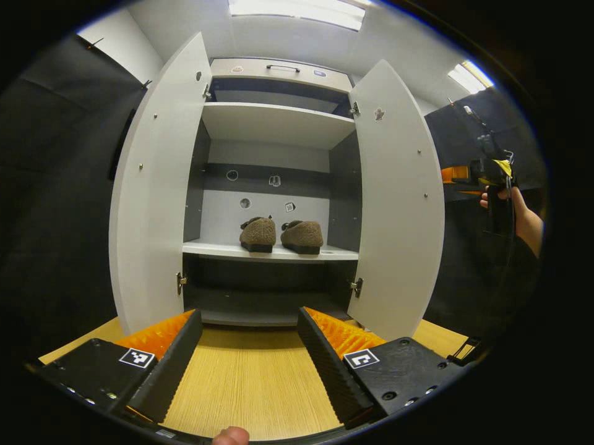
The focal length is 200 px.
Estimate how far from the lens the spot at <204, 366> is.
About 0.308 metres

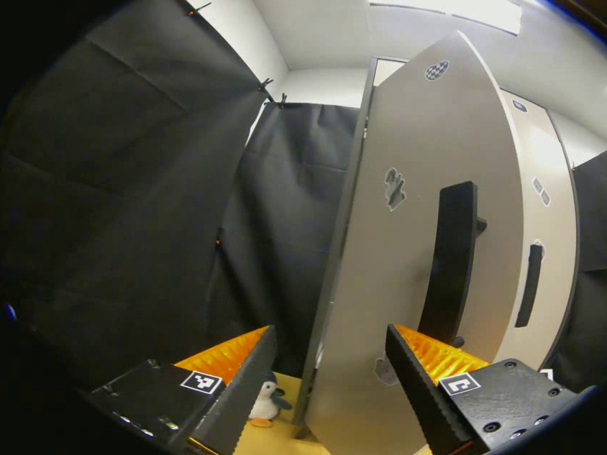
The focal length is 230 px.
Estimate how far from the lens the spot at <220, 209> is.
About 0.854 metres

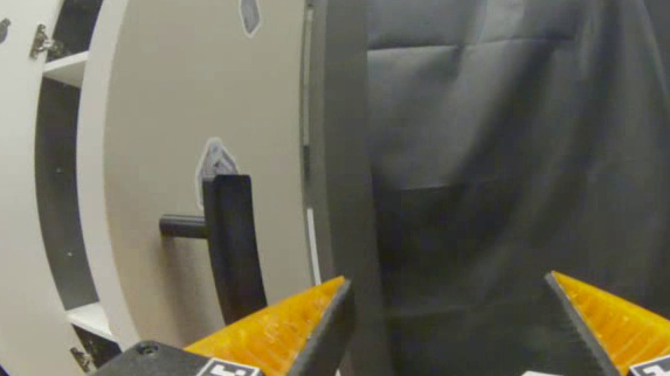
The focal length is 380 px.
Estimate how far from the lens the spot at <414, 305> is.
About 0.864 metres

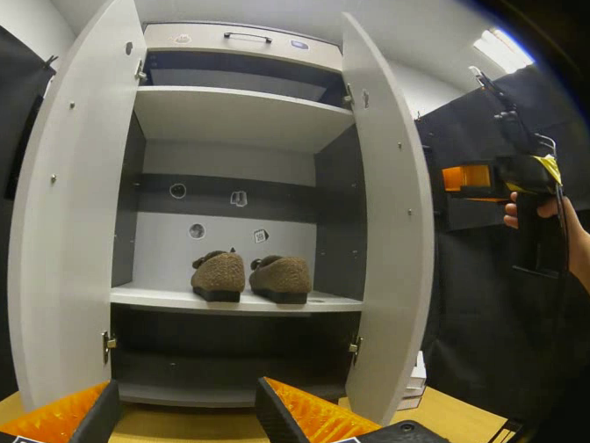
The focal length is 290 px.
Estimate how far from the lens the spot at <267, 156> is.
About 0.778 metres

